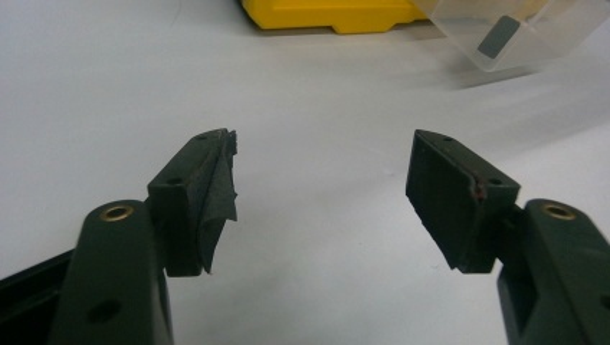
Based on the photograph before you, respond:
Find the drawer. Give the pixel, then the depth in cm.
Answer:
[511,32], 20.5 cm

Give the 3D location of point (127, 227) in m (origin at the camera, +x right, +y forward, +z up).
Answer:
(-0.038, 0.067, -0.012)

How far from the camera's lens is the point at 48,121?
0.505 ft

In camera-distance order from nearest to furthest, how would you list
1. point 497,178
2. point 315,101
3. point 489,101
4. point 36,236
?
1. point 497,178
2. point 36,236
3. point 315,101
4. point 489,101

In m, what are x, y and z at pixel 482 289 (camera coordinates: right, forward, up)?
(0.085, 0.149, -0.056)

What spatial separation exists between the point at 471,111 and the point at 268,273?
196 millimetres

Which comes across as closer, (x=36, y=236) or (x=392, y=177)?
(x=36, y=236)

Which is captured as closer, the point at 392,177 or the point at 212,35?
the point at 392,177

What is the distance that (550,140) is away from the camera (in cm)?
23.5

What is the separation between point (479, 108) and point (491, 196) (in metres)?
0.20

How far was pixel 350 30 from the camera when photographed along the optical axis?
260 millimetres

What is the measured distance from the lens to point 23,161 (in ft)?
0.46

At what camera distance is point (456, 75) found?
0.862ft

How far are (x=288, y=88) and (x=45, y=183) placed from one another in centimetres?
13.9

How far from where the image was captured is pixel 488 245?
0.265 ft

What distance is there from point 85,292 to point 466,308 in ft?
0.49

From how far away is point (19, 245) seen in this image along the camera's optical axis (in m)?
0.12

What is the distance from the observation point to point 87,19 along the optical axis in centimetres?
20.6
